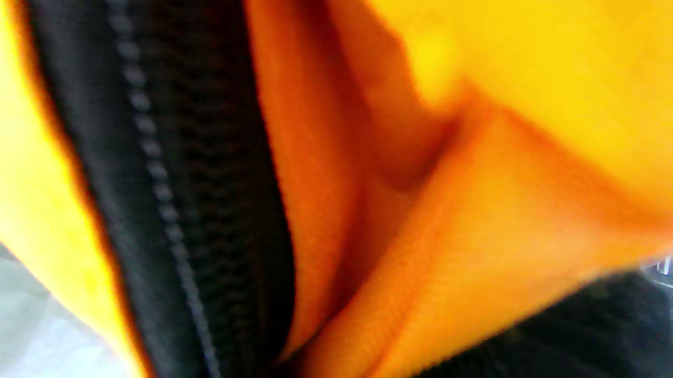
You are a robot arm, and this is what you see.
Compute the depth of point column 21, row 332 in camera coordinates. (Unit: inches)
It's 15.5 in away.

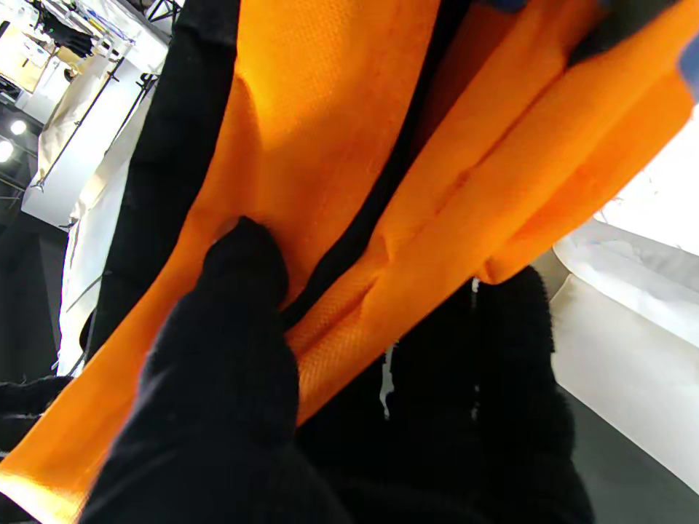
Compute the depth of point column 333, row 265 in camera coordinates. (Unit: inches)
It's 4.0 in away.

